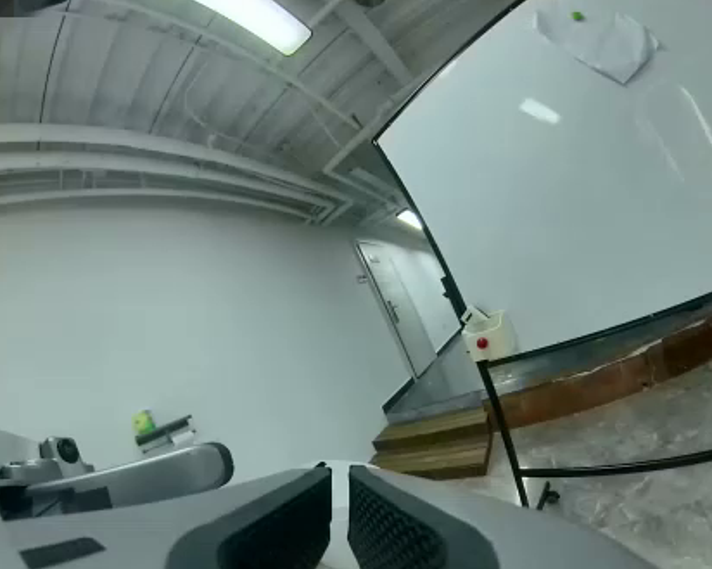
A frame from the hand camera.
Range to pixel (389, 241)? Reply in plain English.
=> Maybe 481 centimetres.
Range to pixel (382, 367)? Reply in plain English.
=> Maybe 273 centimetres.
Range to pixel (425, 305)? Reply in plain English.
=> Maybe 452 centimetres.
